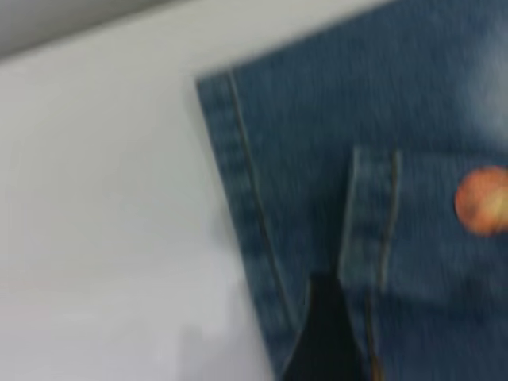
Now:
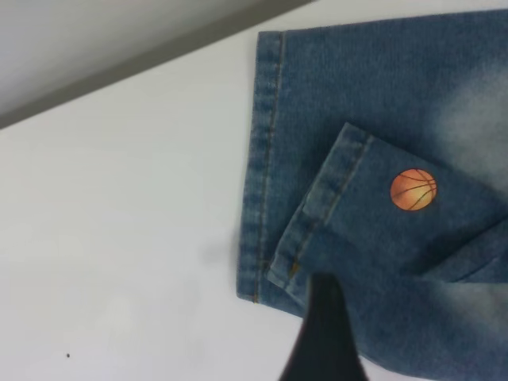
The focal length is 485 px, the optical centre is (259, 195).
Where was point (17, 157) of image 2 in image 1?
out of view
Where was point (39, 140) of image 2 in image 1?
out of view
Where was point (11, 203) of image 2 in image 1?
out of view
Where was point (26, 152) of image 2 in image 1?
out of view
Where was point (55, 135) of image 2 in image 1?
out of view
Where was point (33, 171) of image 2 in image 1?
out of view
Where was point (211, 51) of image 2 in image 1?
out of view
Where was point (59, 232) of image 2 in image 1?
out of view
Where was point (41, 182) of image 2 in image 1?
out of view
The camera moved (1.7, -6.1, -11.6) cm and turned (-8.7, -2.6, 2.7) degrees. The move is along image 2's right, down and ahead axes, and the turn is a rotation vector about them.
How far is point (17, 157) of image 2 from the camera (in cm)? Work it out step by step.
In image 1: out of view, so can't triangulate
Estimated depth ≈ 33.6 cm
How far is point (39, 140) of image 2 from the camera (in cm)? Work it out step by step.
In image 1: out of view, so can't triangulate
Estimated depth ≈ 33.4 cm
